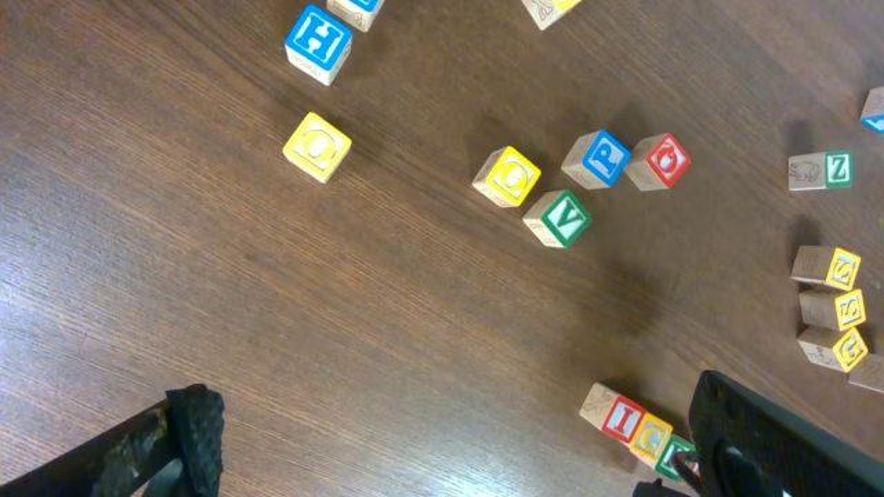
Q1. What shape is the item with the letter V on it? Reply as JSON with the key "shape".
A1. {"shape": "cube"}

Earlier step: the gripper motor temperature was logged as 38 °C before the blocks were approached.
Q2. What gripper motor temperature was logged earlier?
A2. The logged gripper motor temperature was 38 °C.

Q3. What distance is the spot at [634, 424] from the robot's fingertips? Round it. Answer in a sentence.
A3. The spot at [634, 424] lies roughly 30 cm from the fingertips.

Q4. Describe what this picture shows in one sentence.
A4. Small wooden letter blocks with blue, yellow, red and green faces are scattered on a brown wood-grain surface, with dark gripper fingers at the lower edges.

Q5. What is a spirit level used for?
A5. A spirit level is used to check whether a surface is perfectly horizontal or vertical.

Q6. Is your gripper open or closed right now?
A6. Your gripper is open.

